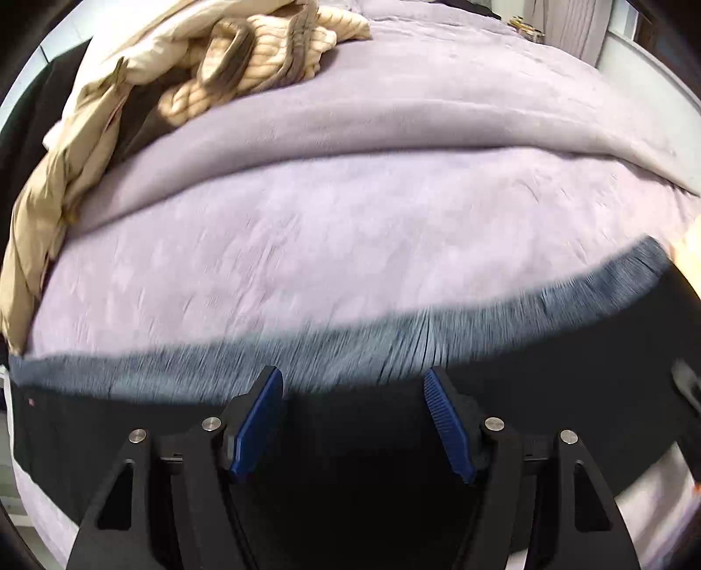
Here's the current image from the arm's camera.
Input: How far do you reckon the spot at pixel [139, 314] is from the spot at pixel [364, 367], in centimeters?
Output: 17.8 cm.
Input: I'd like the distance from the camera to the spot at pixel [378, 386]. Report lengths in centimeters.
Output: 11.9 cm.
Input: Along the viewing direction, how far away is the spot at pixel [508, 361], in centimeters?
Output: 11.9 cm.
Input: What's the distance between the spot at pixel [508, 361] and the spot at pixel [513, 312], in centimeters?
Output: 3.2 cm.
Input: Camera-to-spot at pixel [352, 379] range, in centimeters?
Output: 12.2 cm.
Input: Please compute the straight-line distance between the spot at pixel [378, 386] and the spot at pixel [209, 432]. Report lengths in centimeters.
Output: 7.7 cm.
